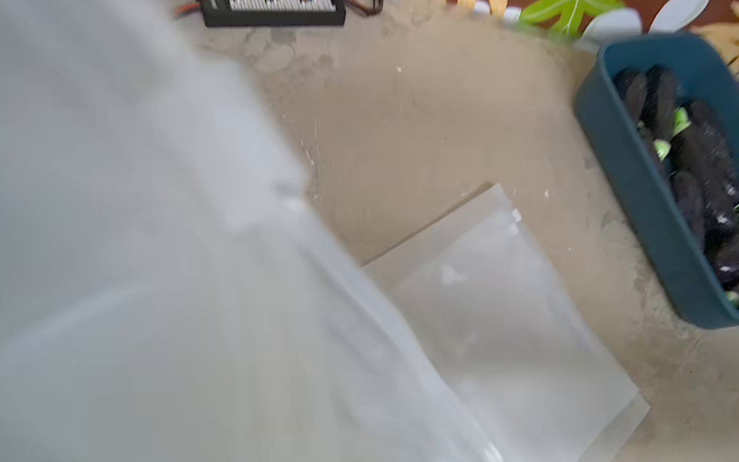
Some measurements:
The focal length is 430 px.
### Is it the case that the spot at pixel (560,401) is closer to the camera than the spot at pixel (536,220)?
Yes.

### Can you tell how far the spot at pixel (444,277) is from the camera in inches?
16.1

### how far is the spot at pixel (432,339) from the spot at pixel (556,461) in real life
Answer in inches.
6.2

